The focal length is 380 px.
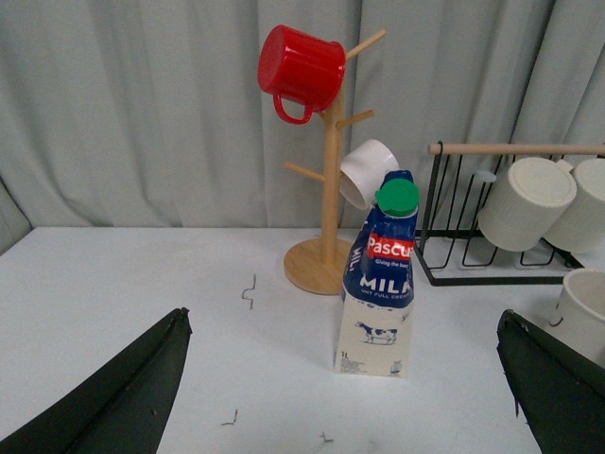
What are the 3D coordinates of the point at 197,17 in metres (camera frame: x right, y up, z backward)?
(-0.126, 0.256, -0.446)

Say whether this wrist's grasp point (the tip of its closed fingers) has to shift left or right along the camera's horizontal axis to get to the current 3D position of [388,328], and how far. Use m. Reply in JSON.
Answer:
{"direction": "right", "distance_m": 0.067}

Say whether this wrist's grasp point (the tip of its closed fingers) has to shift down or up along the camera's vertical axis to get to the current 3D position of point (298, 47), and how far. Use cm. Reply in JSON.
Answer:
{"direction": "up", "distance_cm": 19.8}

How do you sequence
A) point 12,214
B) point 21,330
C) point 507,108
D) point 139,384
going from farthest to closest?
point 12,214
point 507,108
point 21,330
point 139,384

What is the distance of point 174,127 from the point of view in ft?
1.71

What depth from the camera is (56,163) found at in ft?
1.85

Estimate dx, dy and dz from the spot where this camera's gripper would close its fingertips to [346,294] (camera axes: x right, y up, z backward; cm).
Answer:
(3.0, -3.4, -23.5)

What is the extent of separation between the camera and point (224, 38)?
1.518 feet

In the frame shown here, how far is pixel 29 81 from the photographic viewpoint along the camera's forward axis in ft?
1.62

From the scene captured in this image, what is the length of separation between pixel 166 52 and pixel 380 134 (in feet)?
0.98

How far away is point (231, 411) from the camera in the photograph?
0.36 meters

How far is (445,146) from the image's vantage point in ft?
1.57

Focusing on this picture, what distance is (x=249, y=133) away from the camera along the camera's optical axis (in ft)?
1.76

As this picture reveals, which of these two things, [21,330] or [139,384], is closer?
[139,384]

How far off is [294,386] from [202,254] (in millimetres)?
273

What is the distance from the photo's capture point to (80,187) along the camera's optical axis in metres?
0.59

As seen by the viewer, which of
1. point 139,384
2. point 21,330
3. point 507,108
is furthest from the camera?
point 507,108

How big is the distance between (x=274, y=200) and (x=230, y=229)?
101mm

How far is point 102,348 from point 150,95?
32.7cm

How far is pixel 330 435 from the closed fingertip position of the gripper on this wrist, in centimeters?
28.6

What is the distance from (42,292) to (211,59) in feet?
1.26

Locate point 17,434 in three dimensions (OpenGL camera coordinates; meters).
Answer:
(-0.046, -0.032, -0.060)

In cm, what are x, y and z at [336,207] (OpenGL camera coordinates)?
(4.3, 3.2, -48.9)

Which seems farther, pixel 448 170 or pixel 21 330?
pixel 448 170

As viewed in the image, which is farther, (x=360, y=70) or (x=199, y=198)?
(x=199, y=198)

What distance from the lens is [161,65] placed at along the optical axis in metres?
0.47

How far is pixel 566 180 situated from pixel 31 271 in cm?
71.9
